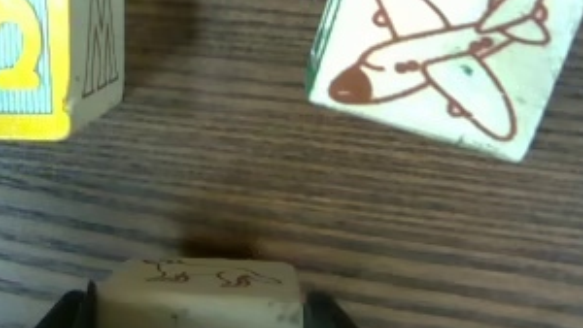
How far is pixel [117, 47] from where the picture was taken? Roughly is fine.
around 11 cm
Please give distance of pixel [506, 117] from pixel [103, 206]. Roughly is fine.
around 8 cm
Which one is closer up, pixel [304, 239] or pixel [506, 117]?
pixel [506, 117]
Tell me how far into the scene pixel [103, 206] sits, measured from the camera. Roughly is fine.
around 13 cm
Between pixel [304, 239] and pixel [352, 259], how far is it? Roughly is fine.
around 1 cm
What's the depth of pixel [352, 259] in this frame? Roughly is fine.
around 13 cm
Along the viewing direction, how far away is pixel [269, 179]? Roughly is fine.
around 12 cm
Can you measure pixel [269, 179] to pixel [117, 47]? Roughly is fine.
around 4 cm
